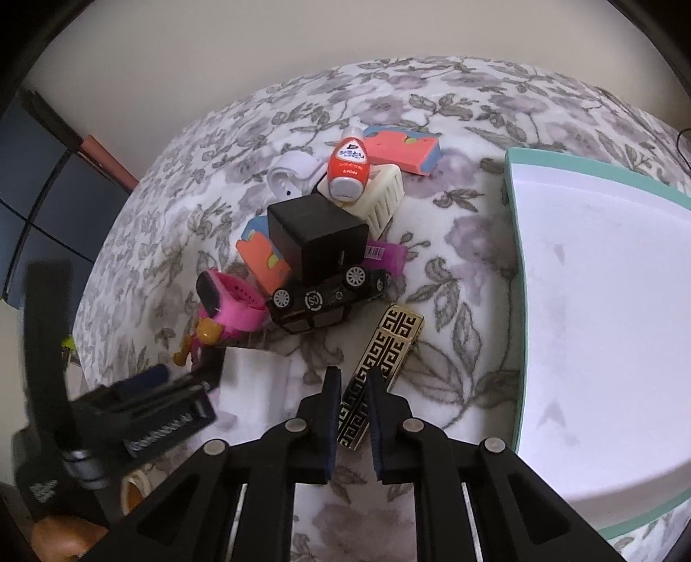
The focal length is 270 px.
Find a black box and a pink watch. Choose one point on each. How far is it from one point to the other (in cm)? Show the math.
Black box: at (318, 237), depth ~ 12.6 cm
Pink watch: at (231, 301), depth ~ 14.1 cm
Gap in the image plane ~ 6.1 cm
Depth gap = 14.1 - 12.6 = 1.5 cm
Distance = sqrt(gap in the image plane**2 + depth gap**2) = sqrt(6.1**2 + 1.5**2) = 6.3 cm
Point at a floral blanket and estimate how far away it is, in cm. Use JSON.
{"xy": [181, 225], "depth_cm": 28.6}
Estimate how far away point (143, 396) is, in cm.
10.1
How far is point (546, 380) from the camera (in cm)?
10.9
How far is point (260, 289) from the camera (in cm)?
19.4
